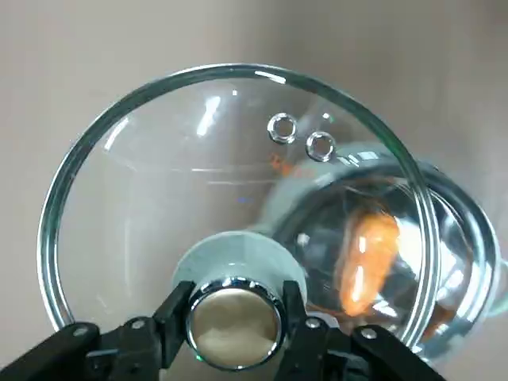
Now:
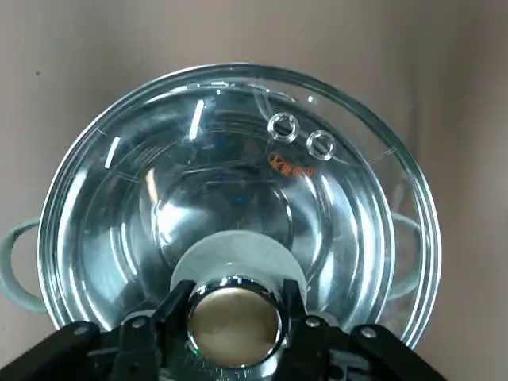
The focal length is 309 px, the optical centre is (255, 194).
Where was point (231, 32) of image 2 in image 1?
[393, 104]
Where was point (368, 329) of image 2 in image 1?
on the gripper
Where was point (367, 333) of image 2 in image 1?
on the gripper
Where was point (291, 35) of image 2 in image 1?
[437, 112]
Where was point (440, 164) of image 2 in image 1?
out of view
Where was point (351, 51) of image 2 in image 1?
[480, 131]
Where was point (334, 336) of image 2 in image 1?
on the gripper
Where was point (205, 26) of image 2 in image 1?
[375, 97]
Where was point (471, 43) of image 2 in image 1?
out of view
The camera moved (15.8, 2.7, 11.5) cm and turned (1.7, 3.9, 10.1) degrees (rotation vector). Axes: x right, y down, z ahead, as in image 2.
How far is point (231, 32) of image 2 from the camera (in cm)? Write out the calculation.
Match in image 1: (393, 104)
Lens distortion: small
Without the rotation = (393, 104) rotated by (-1.7, -3.9, -10.1) degrees = (351, 96)
Shift in x = 351 - 231 = 120 px
Pixels from centre = 351 - 255 = 96 px
Depth = (focal length · move right - pixels from centre · move ahead) / shift = (309 · 15.8 - 96 · 11.5) / 120 = (4882.2 - 1104) / 120 = 3778.2 / 120 = 31.5 cm
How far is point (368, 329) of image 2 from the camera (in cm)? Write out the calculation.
Match in image 1: it moves with the camera, so can't triangulate
Depth by eye ≈ 10.2 cm
